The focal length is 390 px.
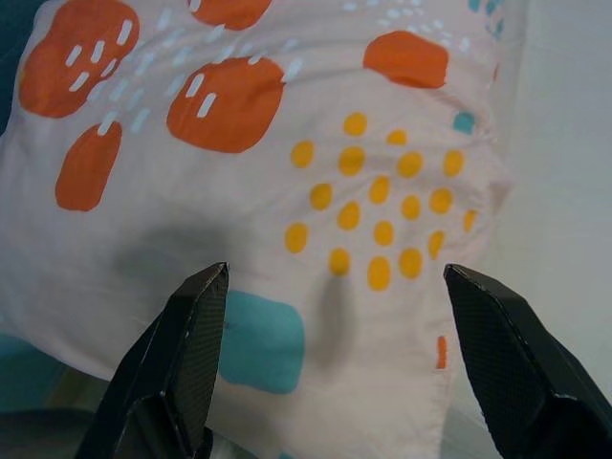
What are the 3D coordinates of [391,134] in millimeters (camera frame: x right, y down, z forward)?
(48, -51, 219)

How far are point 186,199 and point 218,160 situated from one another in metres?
0.027

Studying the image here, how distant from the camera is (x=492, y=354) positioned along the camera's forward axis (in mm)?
85

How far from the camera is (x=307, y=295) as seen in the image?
0.652 feet

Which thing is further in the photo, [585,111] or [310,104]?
[585,111]

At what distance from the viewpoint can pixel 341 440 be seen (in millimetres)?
197

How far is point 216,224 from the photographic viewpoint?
0.672ft

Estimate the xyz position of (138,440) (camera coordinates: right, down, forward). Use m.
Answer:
(-0.028, 0.036, 0.065)

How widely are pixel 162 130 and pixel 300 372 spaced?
0.512 feet

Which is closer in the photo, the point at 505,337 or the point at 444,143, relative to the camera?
the point at 505,337

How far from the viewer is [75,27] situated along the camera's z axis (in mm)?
269

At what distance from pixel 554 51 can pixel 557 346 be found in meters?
0.457

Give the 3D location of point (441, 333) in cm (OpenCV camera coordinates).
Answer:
(7.5, 6.0, 21.5)

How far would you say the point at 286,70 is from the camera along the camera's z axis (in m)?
0.231

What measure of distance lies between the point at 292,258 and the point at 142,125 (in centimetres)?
12.2

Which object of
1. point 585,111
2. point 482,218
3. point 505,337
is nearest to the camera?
point 505,337

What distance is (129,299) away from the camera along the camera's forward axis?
0.702 feet

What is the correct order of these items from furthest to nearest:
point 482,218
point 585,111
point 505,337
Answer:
point 585,111 > point 482,218 > point 505,337

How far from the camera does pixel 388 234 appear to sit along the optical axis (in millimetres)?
210

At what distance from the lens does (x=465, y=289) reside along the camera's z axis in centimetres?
10.3

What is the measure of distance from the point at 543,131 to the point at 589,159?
45mm

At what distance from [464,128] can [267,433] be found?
0.703 ft
